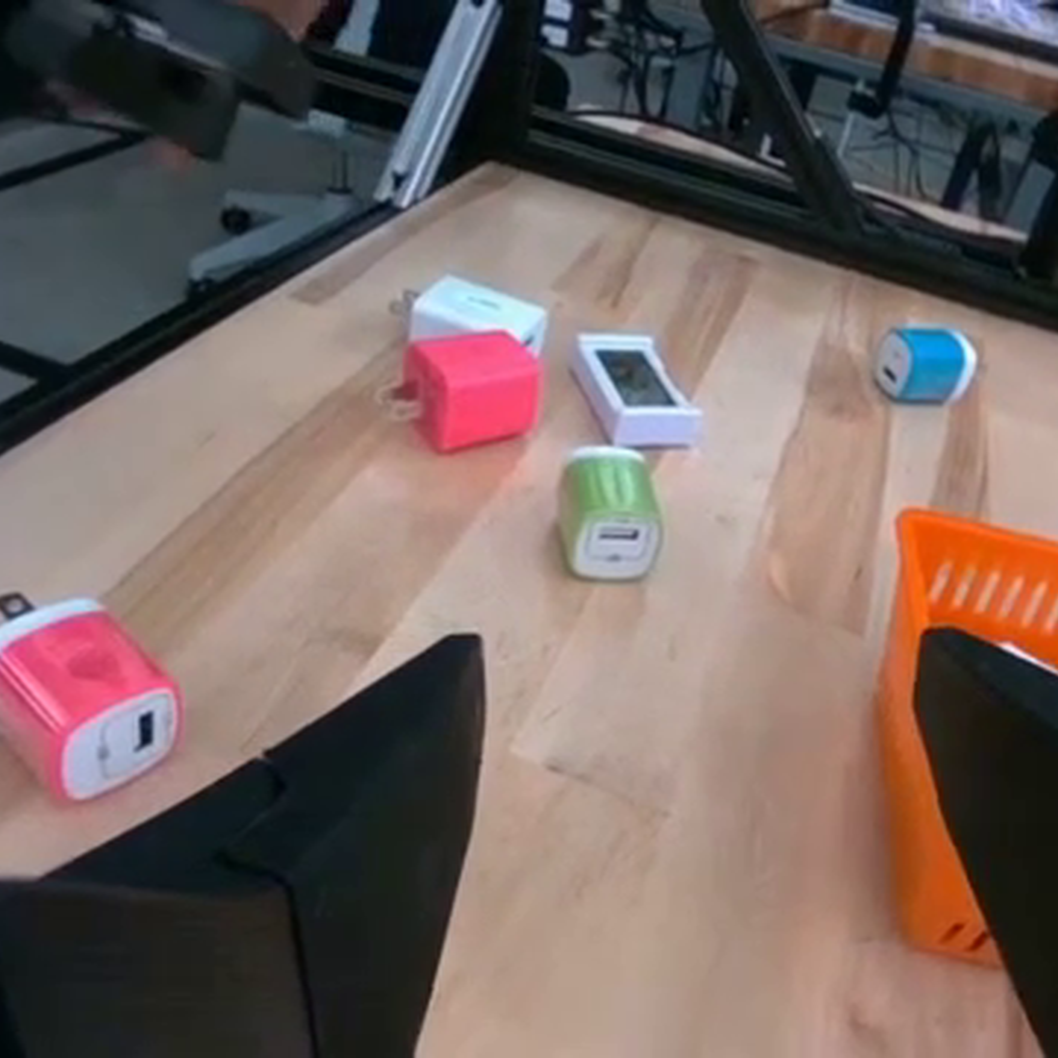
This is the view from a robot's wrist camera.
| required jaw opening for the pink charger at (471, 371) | 1.8 inches. |
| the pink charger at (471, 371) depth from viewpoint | 13.2 inches. |
